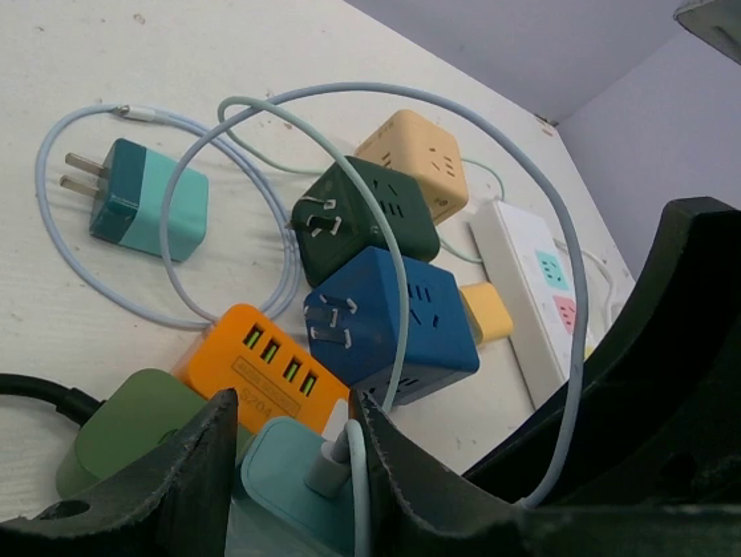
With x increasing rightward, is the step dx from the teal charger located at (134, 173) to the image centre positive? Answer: yes
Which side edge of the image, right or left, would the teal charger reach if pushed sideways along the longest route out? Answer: right
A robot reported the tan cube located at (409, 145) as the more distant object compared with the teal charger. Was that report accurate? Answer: yes
